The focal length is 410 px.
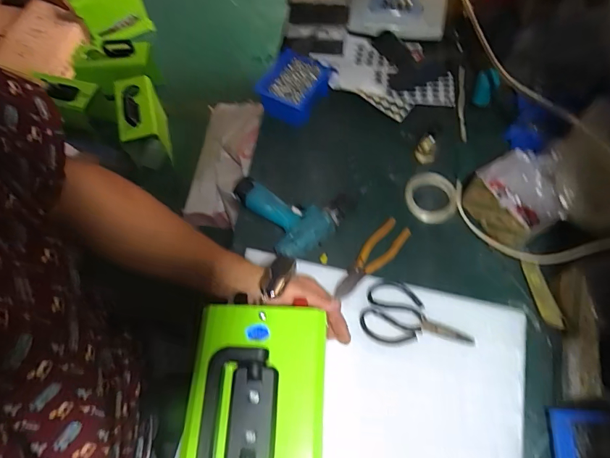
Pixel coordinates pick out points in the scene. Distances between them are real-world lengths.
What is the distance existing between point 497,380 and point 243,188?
552mm

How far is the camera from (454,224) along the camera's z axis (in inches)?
31.07

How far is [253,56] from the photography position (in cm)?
196.4

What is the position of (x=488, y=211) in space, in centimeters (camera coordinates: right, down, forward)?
(33.6, -3.1, 74.2)

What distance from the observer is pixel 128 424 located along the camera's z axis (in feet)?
1.27

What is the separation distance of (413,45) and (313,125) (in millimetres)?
355

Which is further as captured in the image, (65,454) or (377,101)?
(377,101)

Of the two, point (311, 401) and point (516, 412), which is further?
point (516, 412)

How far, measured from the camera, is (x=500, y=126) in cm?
83.9

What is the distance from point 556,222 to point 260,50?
1.65 metres

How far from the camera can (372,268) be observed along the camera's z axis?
733mm

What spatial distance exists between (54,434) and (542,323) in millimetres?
725

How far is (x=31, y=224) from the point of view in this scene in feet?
0.93

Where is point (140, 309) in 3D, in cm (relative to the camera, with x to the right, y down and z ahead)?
(-26.2, 12.8, 64.4)

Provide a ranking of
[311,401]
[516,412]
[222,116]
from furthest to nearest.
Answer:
[222,116], [516,412], [311,401]

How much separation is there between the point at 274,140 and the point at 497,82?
0.49 meters

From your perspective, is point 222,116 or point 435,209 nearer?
point 435,209

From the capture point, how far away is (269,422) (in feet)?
1.30

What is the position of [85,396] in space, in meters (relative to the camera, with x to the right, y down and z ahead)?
(-0.156, 0.119, 0.289)

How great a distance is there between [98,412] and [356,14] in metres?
0.98

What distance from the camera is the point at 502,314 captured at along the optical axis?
27.62 inches

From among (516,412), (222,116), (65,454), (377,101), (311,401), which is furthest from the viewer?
(222,116)

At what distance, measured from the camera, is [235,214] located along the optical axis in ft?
4.11
